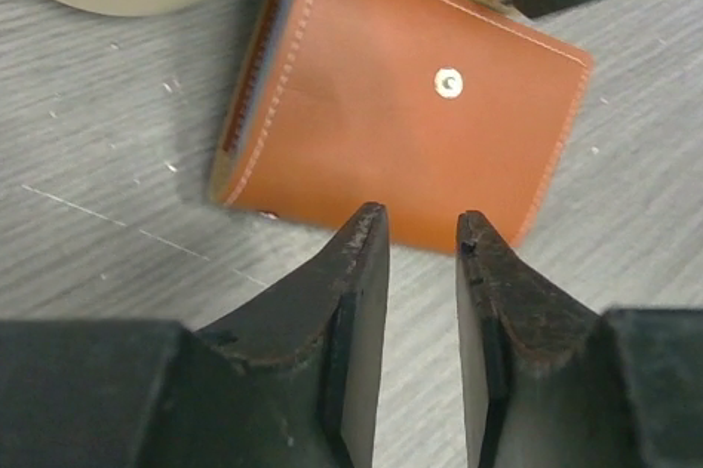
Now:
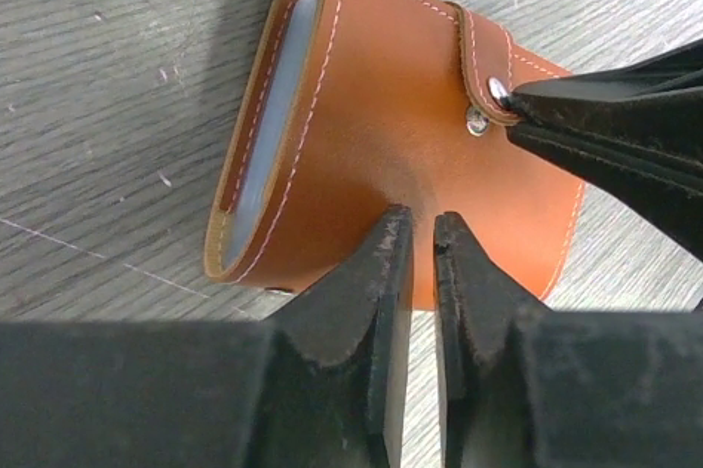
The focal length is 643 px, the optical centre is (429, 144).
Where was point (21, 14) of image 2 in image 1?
[58, 47]
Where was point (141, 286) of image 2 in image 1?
[155, 248]
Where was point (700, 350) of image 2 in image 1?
on the gripper
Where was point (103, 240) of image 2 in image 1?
[124, 212]
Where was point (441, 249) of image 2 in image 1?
on the gripper
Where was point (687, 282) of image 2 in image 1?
out of view
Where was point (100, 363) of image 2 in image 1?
on the gripper
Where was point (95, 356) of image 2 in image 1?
on the gripper
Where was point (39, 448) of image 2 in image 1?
on the gripper
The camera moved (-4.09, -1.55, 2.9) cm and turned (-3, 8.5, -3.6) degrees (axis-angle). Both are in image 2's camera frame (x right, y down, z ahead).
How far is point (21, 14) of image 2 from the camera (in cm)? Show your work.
In image 1: (58, 47)
Lens distortion: small
With the camera's turn undone = (58, 47) rotated by (3, -8.5, 3.6) degrees = (-78, -29)
Disparity in x = -78 - 21 = -99 px
Pixels from centre = -78 - 429 = -507 px
Depth = (focal length × move right - pixels from centre × move ahead) / disparity = (643 × (-4.09) - (-507) × 2.9) / (-99) = (-2629.87 - (-1470.3)) / (-99) = -1159.57 / (-99) = 11.7 cm
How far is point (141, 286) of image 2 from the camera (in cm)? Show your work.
In image 1: (155, 248)
Lens distortion: small
With the camera's turn undone = (155, 248) rotated by (3, -8.5, 3.6) degrees = (31, 199)
Disparity in x = 31 - 141 = -110 px
Pixels from centre = 31 - 429 = -398 px
Depth = (focal length × move right - pixels from centre × move ahead) / disparity = (643 × (-4.09) - (-398) × 2.9) / (-110) = (-2629.87 - (-1154.2)) / (-110) = -1475.67 / (-110) = 13.4 cm
